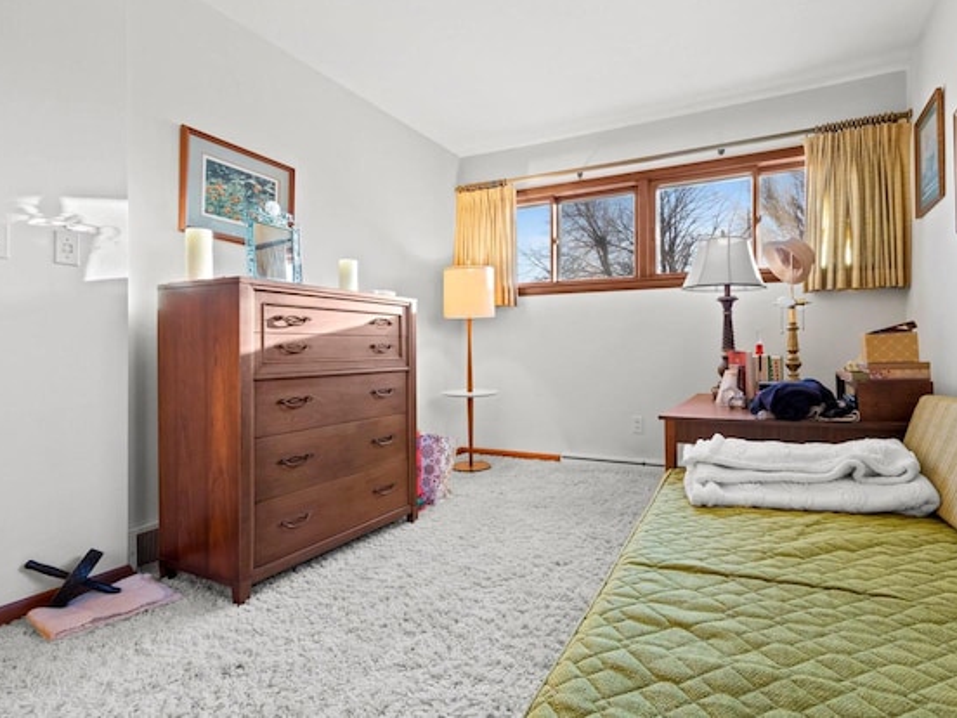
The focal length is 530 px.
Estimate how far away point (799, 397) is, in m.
1.89
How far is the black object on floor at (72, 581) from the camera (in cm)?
170.4
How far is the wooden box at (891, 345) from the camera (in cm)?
187.4
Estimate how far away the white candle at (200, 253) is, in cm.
198.1
